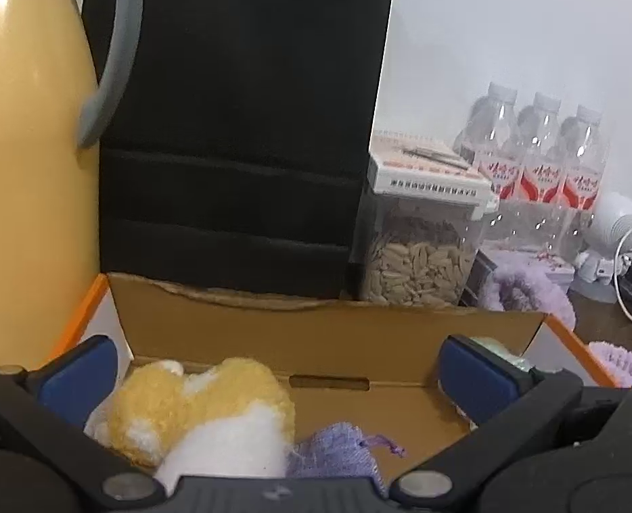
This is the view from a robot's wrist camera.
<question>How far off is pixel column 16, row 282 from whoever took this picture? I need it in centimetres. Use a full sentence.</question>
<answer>Seen from the camera, pixel column 16, row 282 lies at a depth of 26.9 cm.</answer>
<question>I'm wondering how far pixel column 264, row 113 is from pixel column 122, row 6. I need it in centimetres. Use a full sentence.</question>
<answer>The direct distance between pixel column 122, row 6 and pixel column 264, row 113 works out to 18.0 cm.</answer>
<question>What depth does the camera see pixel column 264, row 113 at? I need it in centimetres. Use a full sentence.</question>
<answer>In this image, the depth of pixel column 264, row 113 is roughly 39.8 cm.</answer>
